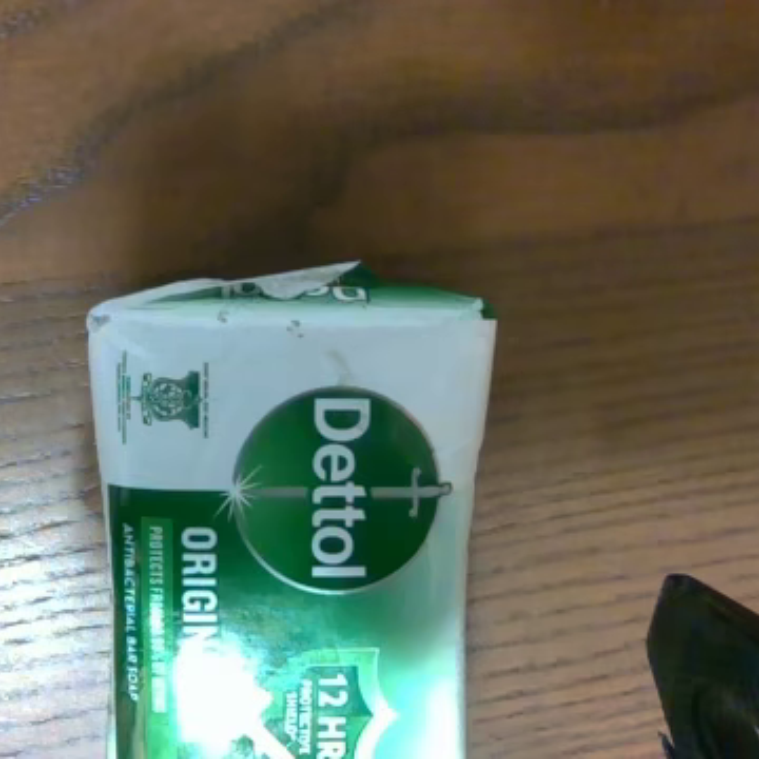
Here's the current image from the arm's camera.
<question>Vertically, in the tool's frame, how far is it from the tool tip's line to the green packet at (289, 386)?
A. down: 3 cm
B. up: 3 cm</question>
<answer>B.</answer>
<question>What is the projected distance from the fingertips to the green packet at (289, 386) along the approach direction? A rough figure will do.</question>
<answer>1 cm.</answer>
